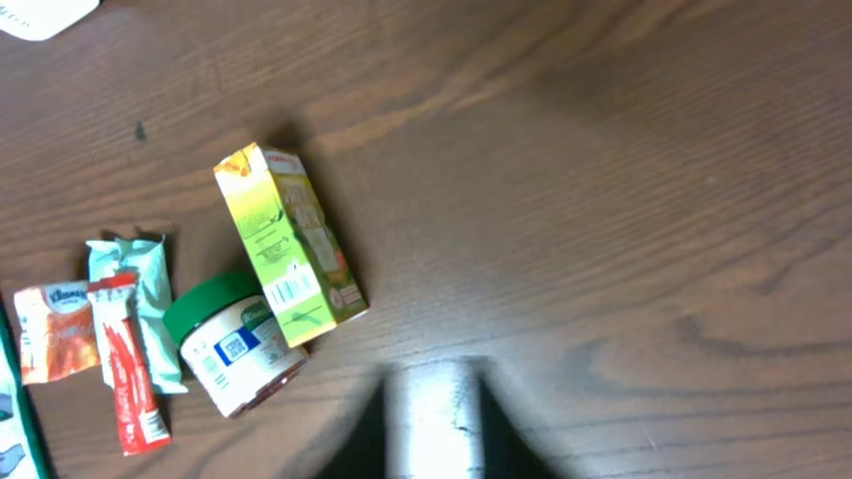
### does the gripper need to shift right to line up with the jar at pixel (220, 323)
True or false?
False

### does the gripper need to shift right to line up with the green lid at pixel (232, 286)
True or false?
False

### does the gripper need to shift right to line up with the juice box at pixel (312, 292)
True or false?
False

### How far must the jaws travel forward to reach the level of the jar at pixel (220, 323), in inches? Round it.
6 in

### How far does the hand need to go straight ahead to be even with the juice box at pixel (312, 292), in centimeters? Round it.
16 cm

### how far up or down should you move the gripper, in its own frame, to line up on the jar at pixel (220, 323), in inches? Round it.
Down 4 in

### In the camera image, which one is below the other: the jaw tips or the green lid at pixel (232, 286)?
The jaw tips

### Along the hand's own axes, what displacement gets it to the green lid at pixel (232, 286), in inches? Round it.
Left 5 in / down 3 in / forward 7 in

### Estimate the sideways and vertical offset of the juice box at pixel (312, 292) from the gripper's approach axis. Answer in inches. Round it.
Left 3 in / down 3 in

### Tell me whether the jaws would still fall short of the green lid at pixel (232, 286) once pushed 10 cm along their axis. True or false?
True

